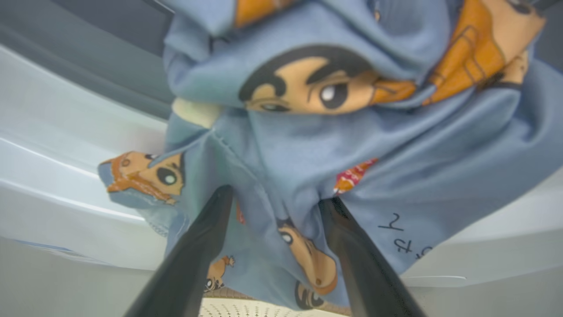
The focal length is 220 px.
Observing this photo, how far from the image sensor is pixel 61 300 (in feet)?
1.012

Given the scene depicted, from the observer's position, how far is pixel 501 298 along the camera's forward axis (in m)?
0.338

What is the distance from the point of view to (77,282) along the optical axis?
326mm

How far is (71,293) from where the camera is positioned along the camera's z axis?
12.44 inches

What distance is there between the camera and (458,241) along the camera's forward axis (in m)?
0.144

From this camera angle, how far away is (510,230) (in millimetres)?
127

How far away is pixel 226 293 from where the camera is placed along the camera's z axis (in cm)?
21.8

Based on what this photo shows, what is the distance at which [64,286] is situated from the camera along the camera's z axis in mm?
320
